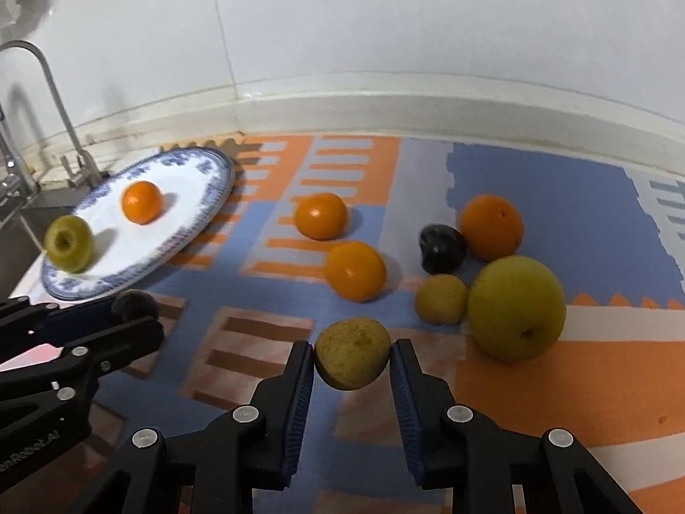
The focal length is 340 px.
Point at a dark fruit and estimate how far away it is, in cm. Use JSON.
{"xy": [443, 247], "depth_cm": 18.4}
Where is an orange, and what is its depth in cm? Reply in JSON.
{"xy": [489, 222], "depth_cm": 18.5}
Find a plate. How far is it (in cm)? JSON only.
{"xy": [193, 176], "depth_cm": 30.5}
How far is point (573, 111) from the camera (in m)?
0.271
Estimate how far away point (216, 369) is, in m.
0.166
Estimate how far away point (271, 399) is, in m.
0.081
